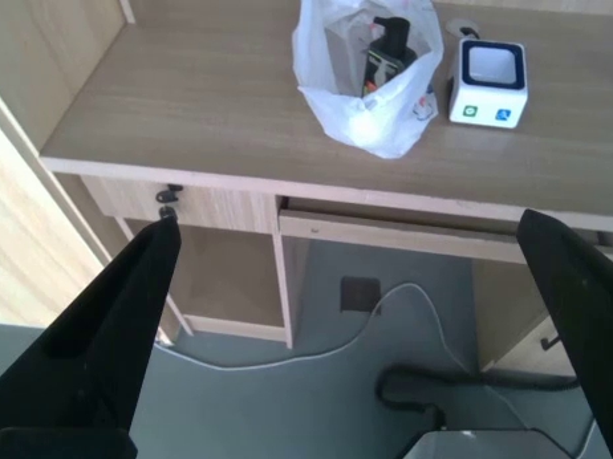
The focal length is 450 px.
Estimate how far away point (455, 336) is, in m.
1.130
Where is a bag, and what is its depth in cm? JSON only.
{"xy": [378, 121], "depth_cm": 46.7}
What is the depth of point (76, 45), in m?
0.615
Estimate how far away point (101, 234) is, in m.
0.722
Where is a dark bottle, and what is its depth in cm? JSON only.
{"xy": [390, 57], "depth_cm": 52.6}
